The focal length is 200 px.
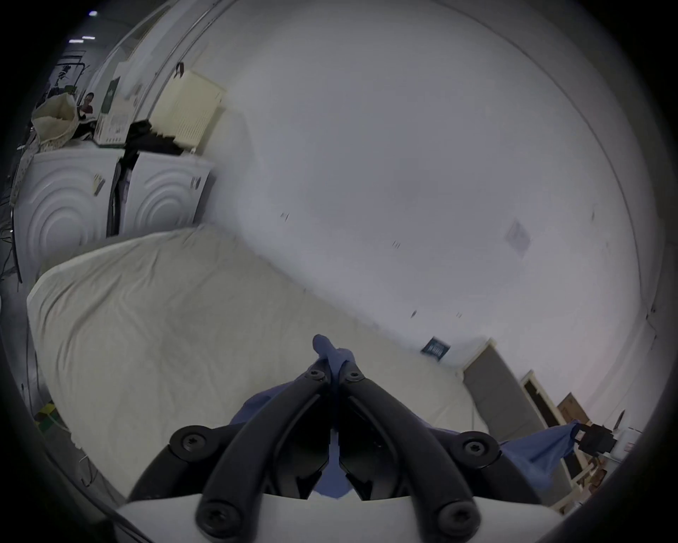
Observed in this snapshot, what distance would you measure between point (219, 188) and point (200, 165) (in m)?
0.261

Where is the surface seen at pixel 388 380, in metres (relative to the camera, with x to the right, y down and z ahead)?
(0.208, 0.457, 0.756)

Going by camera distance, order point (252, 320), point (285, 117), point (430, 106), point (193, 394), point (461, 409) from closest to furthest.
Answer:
1. point (193, 394)
2. point (252, 320)
3. point (461, 409)
4. point (430, 106)
5. point (285, 117)

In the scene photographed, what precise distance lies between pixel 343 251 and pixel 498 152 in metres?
1.152

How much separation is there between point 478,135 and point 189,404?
1.667 metres

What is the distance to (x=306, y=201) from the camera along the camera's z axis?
1092 mm

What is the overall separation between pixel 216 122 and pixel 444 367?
234.9cm

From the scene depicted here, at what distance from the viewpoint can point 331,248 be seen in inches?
44.78

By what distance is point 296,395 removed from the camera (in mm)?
70

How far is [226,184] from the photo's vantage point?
1.136 meters

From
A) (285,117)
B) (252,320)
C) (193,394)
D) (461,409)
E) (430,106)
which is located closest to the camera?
(193,394)

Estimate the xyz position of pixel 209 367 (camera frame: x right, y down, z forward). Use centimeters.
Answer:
(-33.8, 24.8, 41.6)

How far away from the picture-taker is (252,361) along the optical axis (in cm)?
51.8

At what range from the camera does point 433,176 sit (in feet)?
3.083

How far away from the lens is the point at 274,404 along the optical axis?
0.204 feet

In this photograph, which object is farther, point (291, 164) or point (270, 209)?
point (270, 209)

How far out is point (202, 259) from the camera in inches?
29.64

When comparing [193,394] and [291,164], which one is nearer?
[193,394]

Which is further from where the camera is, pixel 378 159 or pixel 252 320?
pixel 378 159

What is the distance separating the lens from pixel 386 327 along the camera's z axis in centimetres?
120.8

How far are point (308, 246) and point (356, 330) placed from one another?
0.545 metres

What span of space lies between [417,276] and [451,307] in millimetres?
309

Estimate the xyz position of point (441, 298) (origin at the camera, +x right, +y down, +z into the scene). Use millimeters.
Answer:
(615, 154, 1110)
